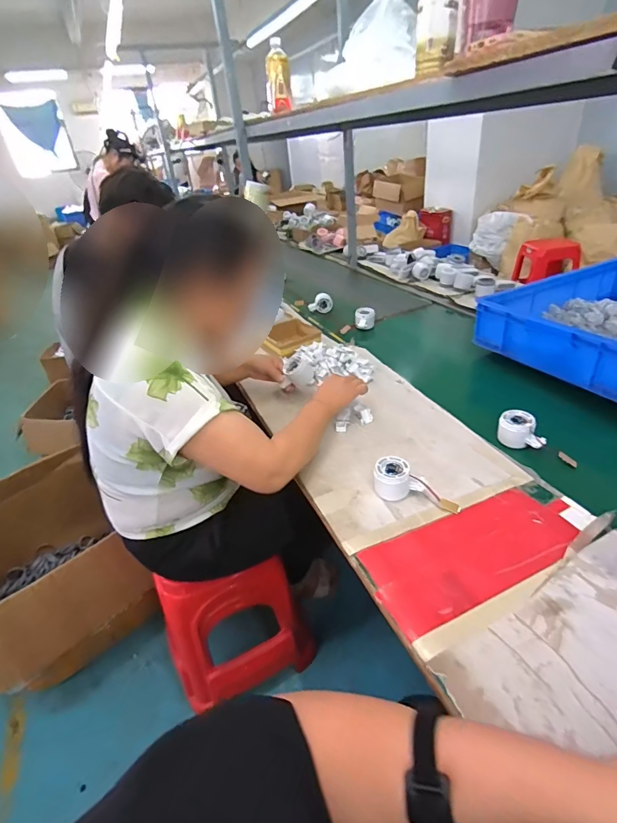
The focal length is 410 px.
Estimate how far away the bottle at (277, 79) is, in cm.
126.3
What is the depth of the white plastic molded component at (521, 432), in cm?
77.9
